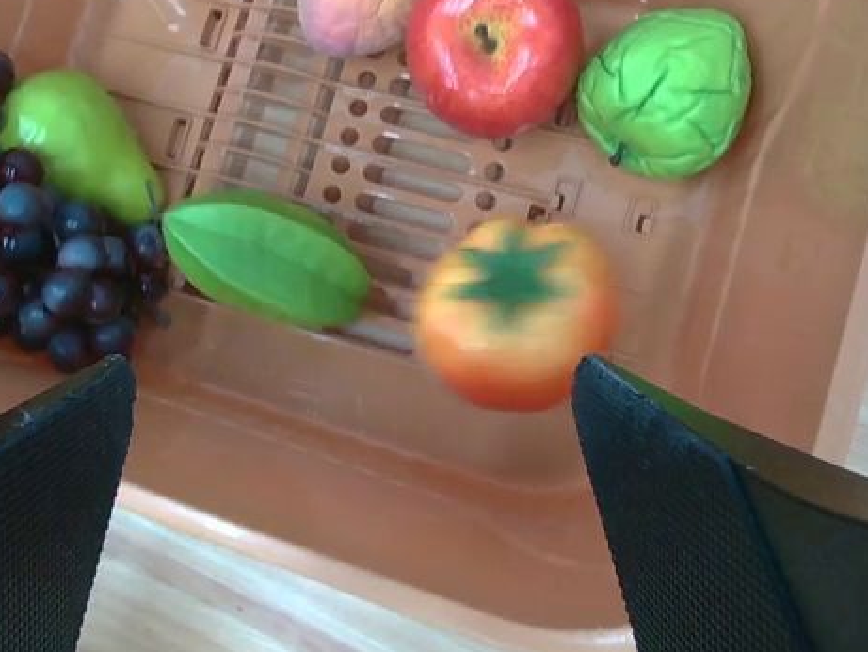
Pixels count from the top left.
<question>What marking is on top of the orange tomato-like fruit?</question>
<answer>It has a dark green star-shaped leaf marking on top.</answer>
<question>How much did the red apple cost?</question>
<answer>Can't tell from the photo.</answer>
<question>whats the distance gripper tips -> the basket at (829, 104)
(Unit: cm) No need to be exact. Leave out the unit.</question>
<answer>20</answer>
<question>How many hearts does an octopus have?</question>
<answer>Three.</answer>
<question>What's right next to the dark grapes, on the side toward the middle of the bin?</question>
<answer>The green ridged fruit that looks like a starfruit is next to the grapes.</answer>
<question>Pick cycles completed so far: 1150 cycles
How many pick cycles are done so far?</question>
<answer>1150 pick cycles are done so far.</answer>
